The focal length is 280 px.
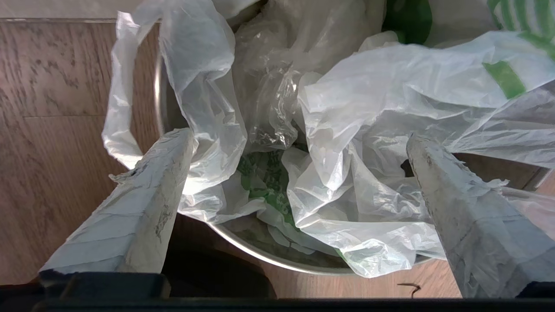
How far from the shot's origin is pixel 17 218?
48.4 cm

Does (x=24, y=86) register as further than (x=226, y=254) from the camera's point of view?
No

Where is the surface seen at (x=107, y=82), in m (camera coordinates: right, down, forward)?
(-0.247, -0.110, 0.401)

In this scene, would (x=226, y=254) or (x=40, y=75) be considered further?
(x=226, y=254)

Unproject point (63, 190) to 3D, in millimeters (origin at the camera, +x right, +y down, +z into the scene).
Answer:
(-362, 55, 466)

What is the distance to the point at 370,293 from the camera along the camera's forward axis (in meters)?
0.623

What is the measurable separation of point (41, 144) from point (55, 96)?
8.4 cm

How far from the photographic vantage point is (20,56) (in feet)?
1.258

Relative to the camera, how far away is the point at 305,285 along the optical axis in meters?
0.598

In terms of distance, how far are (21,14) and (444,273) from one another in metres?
0.873

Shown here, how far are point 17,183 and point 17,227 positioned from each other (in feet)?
0.304

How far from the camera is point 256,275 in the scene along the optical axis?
1.761ft

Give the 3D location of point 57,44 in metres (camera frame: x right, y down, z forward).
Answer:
(-0.302, -0.156, 0.379)

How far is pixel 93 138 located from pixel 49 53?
0.128m

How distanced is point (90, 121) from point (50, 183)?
0.456 ft

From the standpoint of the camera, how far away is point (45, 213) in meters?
0.483

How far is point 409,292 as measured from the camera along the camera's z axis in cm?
63.3

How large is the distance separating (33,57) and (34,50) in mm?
11

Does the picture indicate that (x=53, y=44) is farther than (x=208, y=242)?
No

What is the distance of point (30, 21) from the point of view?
1.205 feet

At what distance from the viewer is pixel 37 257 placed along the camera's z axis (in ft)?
1.705
